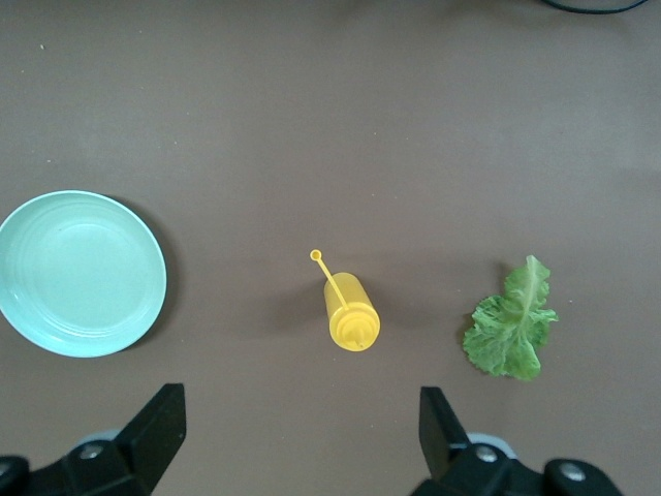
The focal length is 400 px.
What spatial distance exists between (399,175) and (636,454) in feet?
1.750

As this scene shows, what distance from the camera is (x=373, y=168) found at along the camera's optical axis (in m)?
0.490

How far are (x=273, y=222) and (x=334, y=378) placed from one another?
0.220 metres

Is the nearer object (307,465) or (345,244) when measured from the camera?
(345,244)

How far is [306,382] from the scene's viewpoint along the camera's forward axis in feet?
1.725

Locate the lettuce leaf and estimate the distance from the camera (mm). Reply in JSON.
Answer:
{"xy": [514, 326], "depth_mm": 509}

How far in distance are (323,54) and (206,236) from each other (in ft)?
0.848

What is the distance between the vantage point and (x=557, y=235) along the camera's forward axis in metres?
0.518

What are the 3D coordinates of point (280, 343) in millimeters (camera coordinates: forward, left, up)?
(516, 68, -121)

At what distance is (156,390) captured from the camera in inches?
20.25

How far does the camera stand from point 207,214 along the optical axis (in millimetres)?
486

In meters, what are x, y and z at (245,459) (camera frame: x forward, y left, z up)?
(0.537, 0.119, -0.283)

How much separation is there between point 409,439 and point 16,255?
0.549 metres

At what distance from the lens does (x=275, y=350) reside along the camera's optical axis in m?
0.516

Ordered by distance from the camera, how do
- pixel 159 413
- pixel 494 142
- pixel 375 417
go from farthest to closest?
pixel 375 417, pixel 494 142, pixel 159 413

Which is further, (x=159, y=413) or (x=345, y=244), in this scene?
(x=345, y=244)

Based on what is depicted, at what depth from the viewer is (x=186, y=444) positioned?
0.528 m

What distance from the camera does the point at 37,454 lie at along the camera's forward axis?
51.7cm

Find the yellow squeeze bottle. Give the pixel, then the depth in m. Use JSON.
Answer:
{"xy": [351, 315], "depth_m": 0.362}
